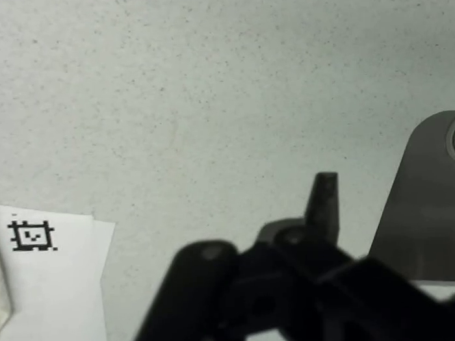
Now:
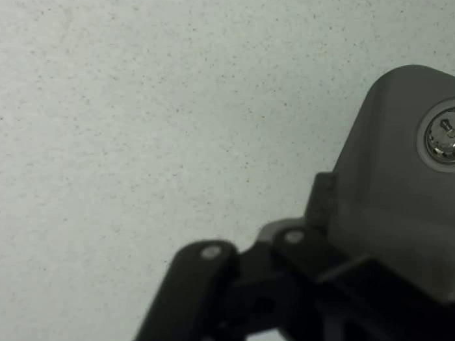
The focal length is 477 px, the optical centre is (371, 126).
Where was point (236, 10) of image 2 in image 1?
[300, 97]
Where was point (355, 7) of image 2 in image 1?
[393, 78]
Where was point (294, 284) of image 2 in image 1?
on the gripper
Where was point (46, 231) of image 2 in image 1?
hidden
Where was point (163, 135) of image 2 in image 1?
[254, 195]
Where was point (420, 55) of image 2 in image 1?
[449, 103]
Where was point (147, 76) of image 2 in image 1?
[237, 157]
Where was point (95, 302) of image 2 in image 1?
hidden
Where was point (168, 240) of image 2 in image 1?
hidden
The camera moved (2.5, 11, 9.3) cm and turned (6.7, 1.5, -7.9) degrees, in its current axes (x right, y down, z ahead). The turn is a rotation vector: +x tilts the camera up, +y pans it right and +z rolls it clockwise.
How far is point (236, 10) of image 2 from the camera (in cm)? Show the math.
Same point in image 1: (300, 97)
Lens distortion: small
Without the rotation = (300, 97) rotated by (-6.7, -1.5, 7.9) degrees = (288, 142)
Disparity in y = 142 - 10 = 132 px
Pixels from centre = 142 - 126 = 16 px
Depth = (focal length * move down - pixels from centre * move ahead) / disparity = (477 * 11 - 16 * 9.3) / 132 = (5247 - 148.8) / 132 = 5098.2 / 132 = 38.6 cm
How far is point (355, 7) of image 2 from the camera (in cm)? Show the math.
Same point in image 1: (393, 78)
Lens distortion: small
Without the rotation = (393, 78) rotated by (-6.7, -1.5, 7.9) degrees = (383, 136)
Disparity in y = 136 - 7 = 129 px
Pixels from centre = 136 - 126 = 10 px
Depth = (focal length * move down - pixels from centre * move ahead) / disparity = (477 * 11 - 10 * 9.3) / 129 = (5247 - 93) / 129 = 5154 / 129 = 40.0 cm
